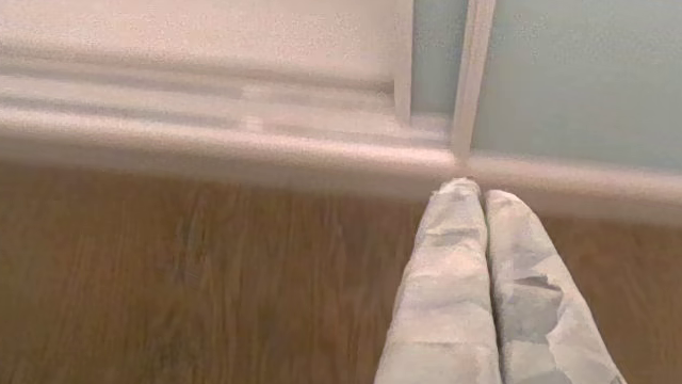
what's the real distance pixel [174, 36] to pixel [601, 283]
Tell me briefly.
=> Around 21.9in, point to point.
Give me the depth of pixel [330, 158]. Tell me briefly.
=> Close to 29.8in.
In this picture, how far from the camera is pixel [110, 378]? Tell me briefly.
=> The depth is 28.2in.
Estimate how far pixel [357, 353] lies from pixel [237, 203] in the physical scene. Tell me briefly.
=> About 8.8in, straight-line.
